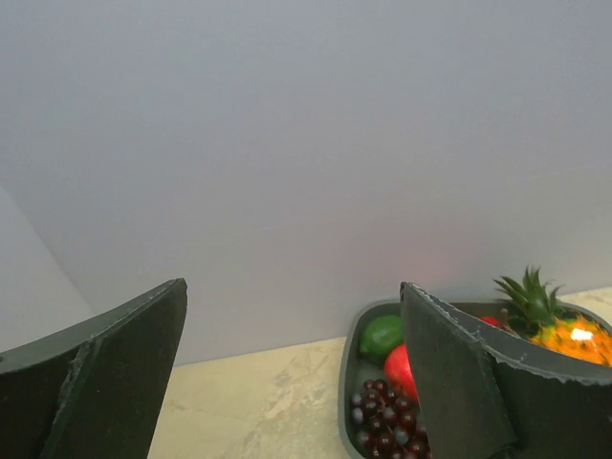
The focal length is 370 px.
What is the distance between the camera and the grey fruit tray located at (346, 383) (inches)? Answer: I'd say 19.5in.
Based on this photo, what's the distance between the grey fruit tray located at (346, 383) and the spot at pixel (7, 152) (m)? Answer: Close to 0.501m.
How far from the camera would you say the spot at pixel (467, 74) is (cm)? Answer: About 41.8cm from the camera.
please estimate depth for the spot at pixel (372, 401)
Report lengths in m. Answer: About 0.478m.
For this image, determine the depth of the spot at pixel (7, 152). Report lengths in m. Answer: 0.426m or so.
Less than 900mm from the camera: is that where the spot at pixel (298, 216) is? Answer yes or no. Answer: Yes.
